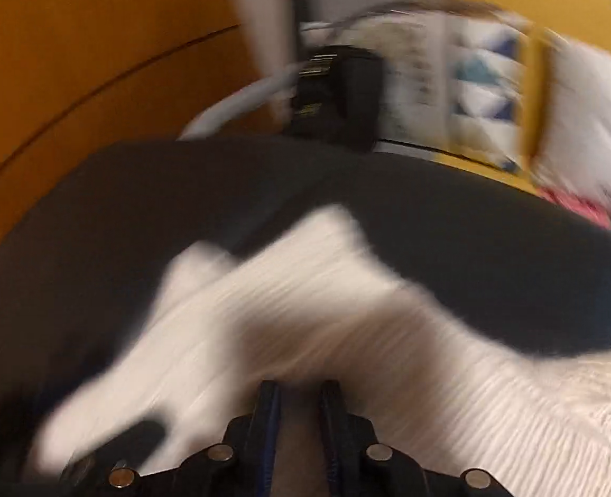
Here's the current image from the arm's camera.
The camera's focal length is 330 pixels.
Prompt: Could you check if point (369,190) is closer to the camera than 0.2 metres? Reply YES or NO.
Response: NO

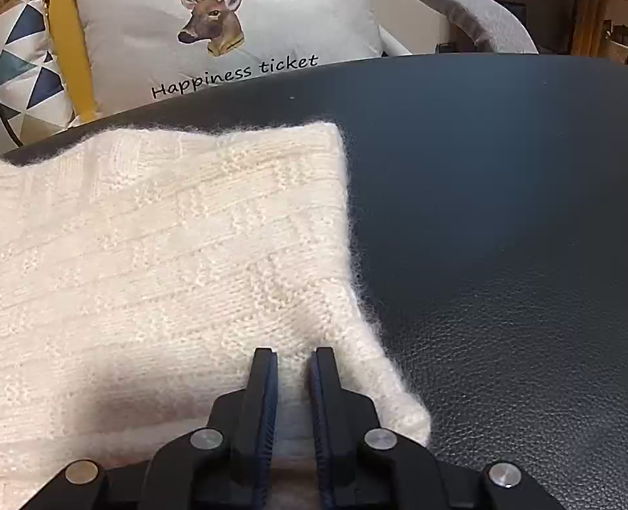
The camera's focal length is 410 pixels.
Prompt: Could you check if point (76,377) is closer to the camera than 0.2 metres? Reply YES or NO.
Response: YES

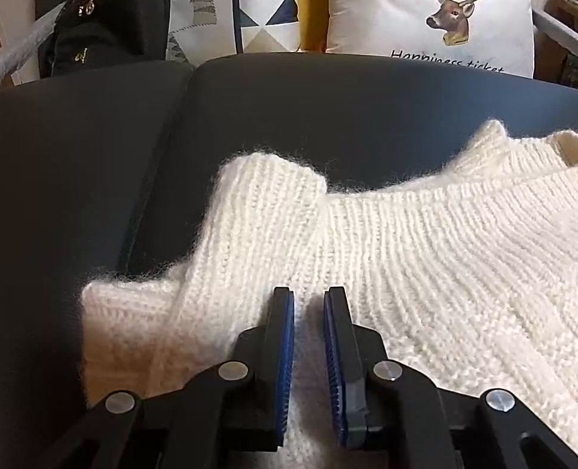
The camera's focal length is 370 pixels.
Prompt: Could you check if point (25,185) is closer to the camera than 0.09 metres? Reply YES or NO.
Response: NO

